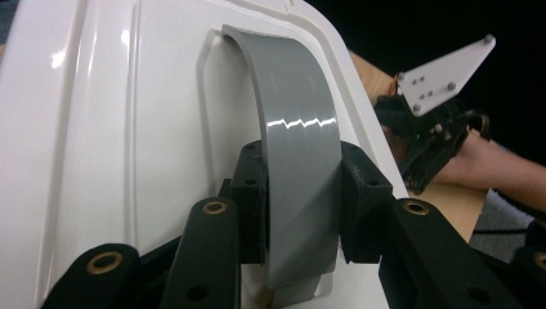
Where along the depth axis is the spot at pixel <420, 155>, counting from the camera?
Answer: Roughly 286 mm from the viewpoint.
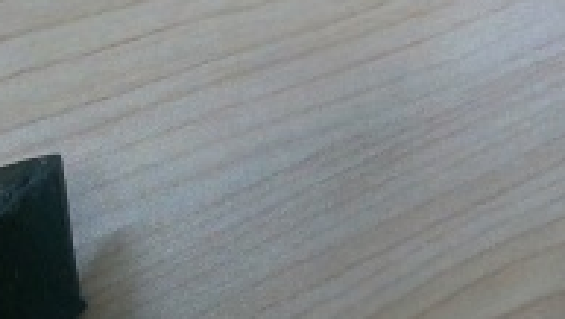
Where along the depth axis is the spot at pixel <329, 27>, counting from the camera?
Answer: Roughly 116 mm from the viewpoint.
